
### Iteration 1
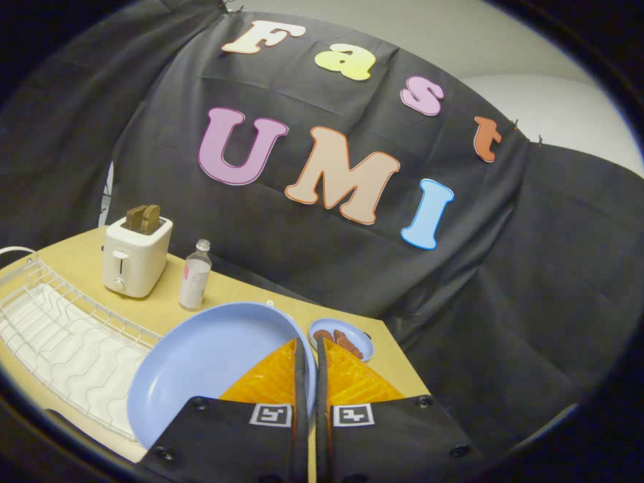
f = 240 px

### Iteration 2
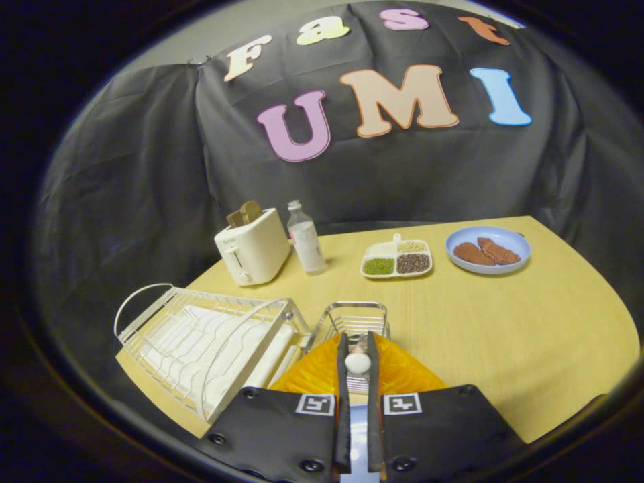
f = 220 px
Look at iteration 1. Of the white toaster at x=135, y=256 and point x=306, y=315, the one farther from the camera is point x=306, y=315.
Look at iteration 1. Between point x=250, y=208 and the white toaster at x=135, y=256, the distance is 18 inches.
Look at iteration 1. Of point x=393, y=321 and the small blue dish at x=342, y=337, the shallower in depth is the small blue dish at x=342, y=337.
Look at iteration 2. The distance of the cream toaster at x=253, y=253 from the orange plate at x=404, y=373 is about 18 inches.
